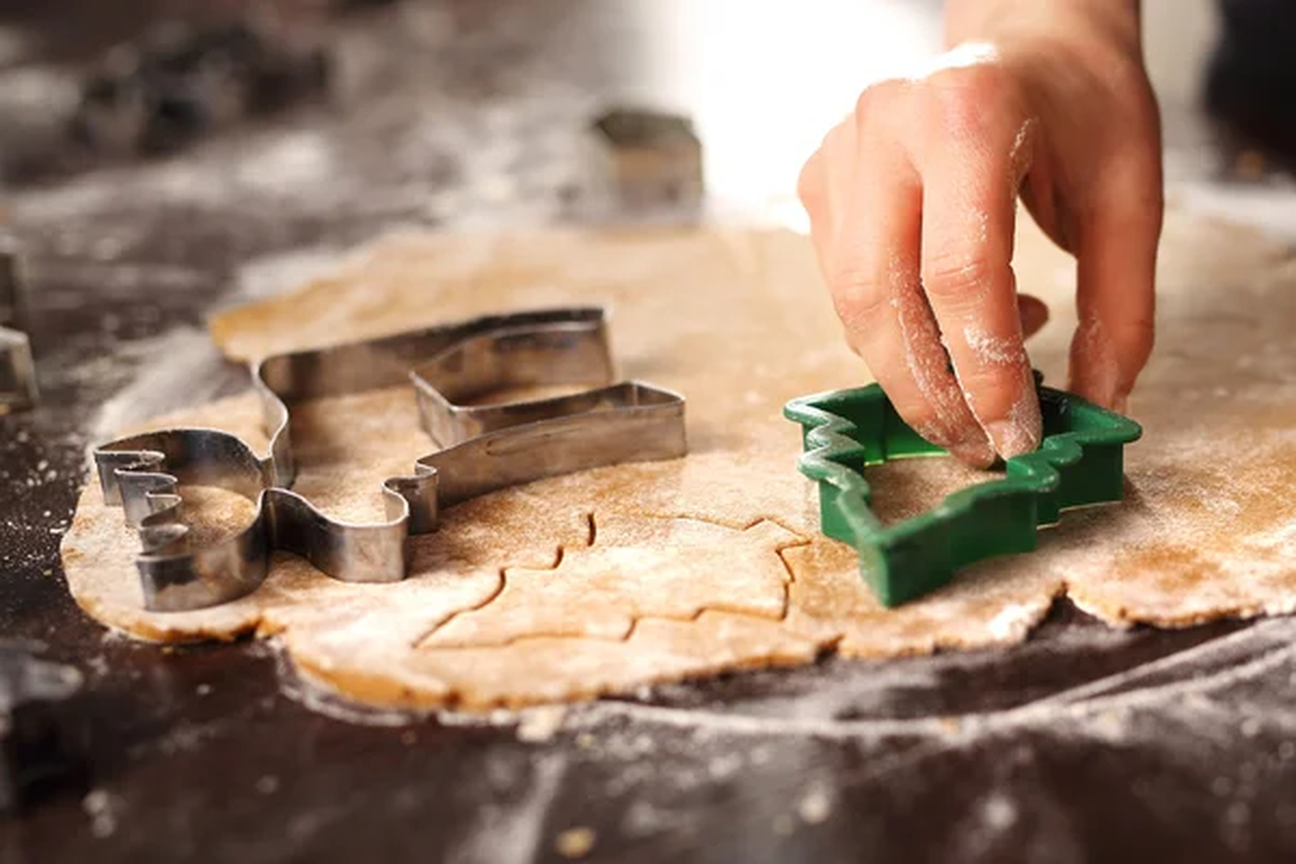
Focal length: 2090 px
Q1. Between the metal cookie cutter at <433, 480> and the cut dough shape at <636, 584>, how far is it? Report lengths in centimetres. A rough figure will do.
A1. 5

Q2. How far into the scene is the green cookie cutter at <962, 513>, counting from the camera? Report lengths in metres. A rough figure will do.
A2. 0.39

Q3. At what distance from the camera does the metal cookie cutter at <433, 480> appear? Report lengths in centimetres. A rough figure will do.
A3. 43

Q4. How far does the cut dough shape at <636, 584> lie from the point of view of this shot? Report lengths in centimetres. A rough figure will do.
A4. 41

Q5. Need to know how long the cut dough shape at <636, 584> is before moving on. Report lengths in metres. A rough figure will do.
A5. 0.08

